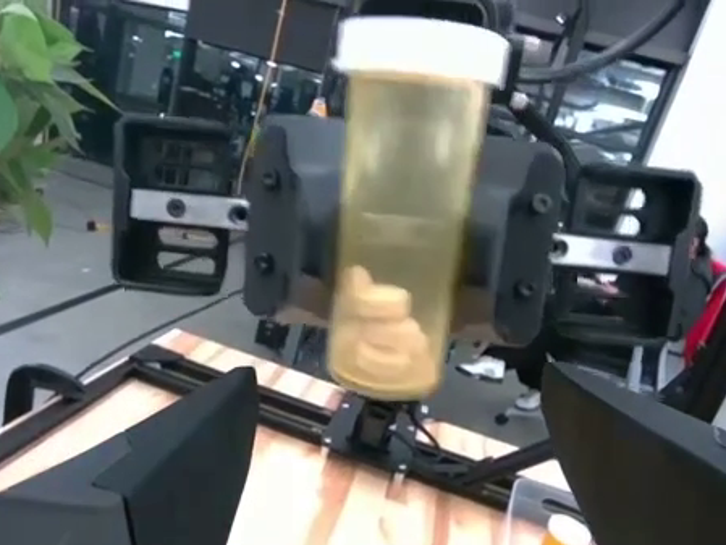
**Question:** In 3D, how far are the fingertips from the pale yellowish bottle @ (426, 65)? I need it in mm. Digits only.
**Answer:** 62

